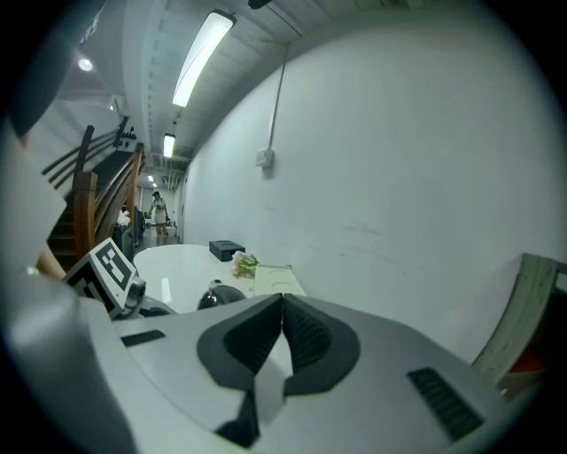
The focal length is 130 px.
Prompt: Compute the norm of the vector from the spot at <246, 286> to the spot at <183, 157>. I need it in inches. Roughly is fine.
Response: 165 inches

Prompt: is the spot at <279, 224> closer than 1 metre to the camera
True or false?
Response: true

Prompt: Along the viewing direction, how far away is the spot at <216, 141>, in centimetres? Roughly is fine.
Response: Maybe 137 centimetres.

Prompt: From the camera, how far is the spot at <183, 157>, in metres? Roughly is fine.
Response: It's about 2.96 metres away.

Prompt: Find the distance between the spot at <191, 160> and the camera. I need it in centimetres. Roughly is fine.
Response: I'd say 270 centimetres.

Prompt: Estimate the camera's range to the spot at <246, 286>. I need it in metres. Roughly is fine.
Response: About 0.51 metres from the camera.

